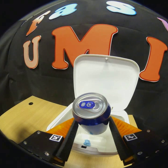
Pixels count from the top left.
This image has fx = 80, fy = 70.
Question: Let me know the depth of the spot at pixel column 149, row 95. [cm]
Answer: 32.8 cm

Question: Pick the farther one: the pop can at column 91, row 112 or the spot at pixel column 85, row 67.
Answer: The spot at pixel column 85, row 67

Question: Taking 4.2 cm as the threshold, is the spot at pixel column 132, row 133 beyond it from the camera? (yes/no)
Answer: Yes

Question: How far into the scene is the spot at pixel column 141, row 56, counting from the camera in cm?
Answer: 25.1 cm

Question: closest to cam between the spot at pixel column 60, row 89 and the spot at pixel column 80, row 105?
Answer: The spot at pixel column 80, row 105

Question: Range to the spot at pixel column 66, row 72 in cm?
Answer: 41.5 cm

